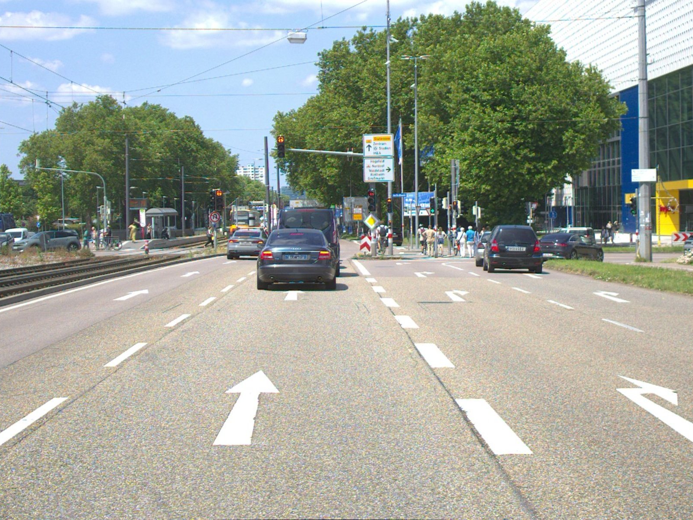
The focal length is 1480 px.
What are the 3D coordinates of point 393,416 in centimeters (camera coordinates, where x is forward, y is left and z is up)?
(1162, -37, -122)

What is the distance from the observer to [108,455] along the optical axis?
31.6ft

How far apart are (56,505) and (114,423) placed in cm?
318

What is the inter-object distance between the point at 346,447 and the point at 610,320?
46.5ft

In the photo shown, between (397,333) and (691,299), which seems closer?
(397,333)

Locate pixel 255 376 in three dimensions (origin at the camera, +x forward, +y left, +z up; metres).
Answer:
(14.59, 0.89, -1.14)

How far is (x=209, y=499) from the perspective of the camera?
825cm

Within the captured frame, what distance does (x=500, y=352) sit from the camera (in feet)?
57.0

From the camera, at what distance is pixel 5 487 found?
850 centimetres

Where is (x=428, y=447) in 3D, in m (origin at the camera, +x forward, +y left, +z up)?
(10.09, -0.56, -1.26)

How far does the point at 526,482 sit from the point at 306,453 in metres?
1.72

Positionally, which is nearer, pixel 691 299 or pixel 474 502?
pixel 474 502

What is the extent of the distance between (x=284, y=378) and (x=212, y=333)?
5.82m

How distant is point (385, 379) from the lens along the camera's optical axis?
14.4 metres

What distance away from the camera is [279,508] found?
794 centimetres

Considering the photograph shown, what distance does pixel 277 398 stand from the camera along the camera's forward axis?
505 inches

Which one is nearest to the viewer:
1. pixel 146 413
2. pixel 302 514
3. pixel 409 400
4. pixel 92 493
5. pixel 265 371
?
pixel 302 514

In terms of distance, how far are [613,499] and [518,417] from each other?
3.36 meters

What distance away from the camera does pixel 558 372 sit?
15.1 meters

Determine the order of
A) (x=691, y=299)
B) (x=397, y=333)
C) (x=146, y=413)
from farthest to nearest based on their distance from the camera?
1. (x=691, y=299)
2. (x=397, y=333)
3. (x=146, y=413)

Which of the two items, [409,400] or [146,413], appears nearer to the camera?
[146,413]

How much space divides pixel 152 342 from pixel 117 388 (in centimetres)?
477

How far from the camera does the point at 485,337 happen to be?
1968cm
